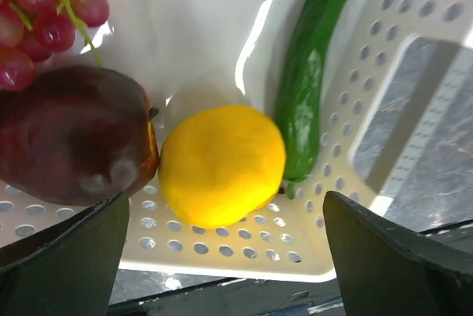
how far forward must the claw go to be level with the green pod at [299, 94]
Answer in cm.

7.2 cm

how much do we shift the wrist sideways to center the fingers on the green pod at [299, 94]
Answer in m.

Right: 0.043 m

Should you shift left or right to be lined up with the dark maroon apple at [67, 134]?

Left

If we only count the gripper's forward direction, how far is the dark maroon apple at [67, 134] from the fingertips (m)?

0.020 m

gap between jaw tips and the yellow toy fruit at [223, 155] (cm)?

3.1 cm

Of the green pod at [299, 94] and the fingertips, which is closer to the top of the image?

The green pod at [299, 94]

